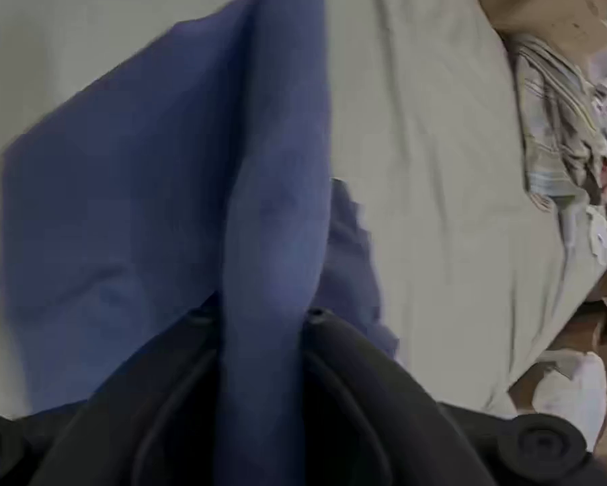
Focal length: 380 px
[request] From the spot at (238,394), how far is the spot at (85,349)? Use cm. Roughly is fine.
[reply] About 13 centimeters
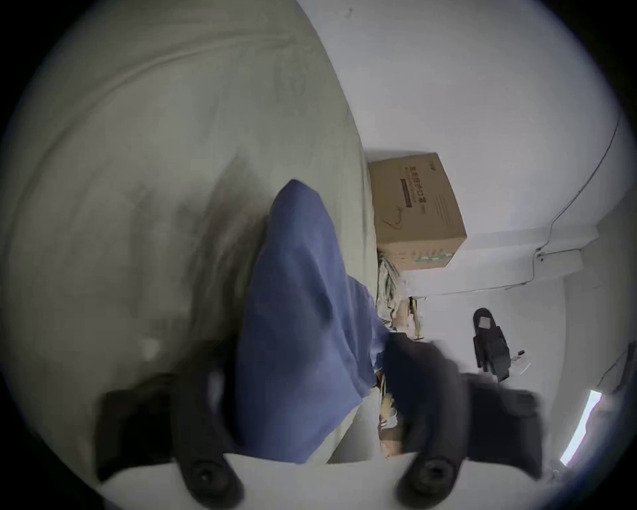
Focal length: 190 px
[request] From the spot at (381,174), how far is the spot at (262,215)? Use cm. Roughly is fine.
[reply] About 113 centimeters
